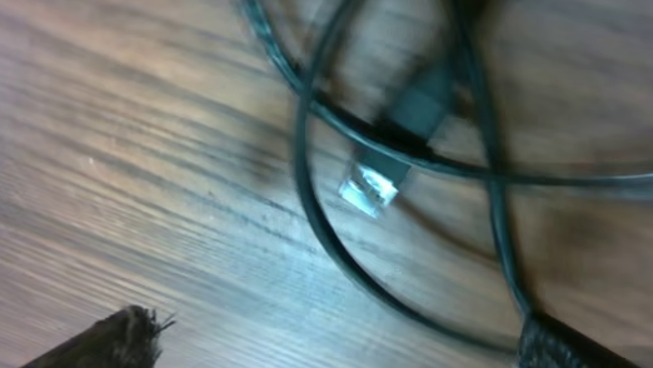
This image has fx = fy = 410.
From this vantage point, how far off is the surface at <290, 267>, in millimetres?
134
The surface at <345, 336> or the surface at <639, 225>, which one's closer?
surface at <639, 225>
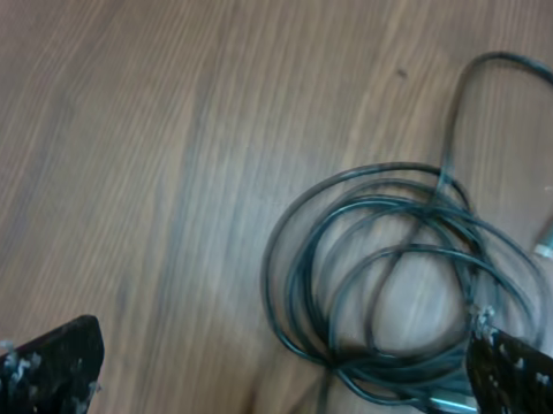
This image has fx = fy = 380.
From this vantage point, how far off is the surface at <302, 120>, in millimetres?
271
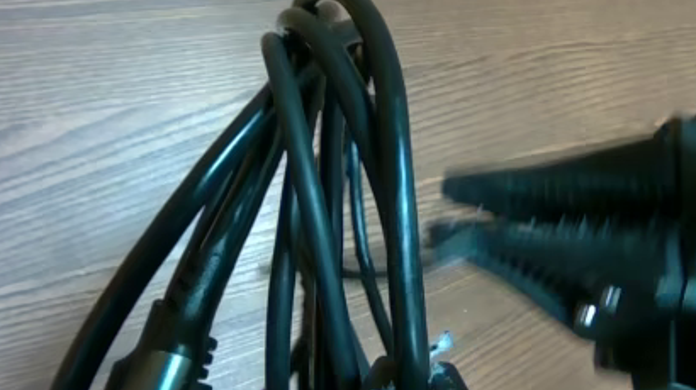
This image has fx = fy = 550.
From this vantage point, how far off is the surface at <583, 139>, in millimetres?
653
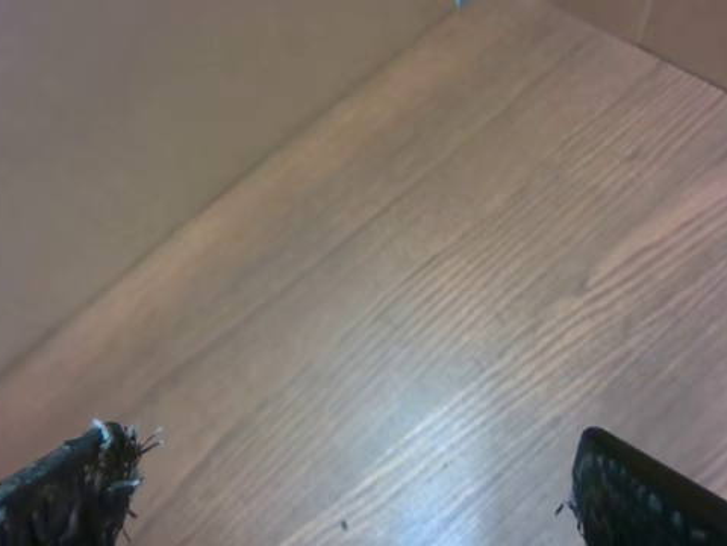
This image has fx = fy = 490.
From this vantage point, how far off is the surface at <671, 405>, in millimetres?
406
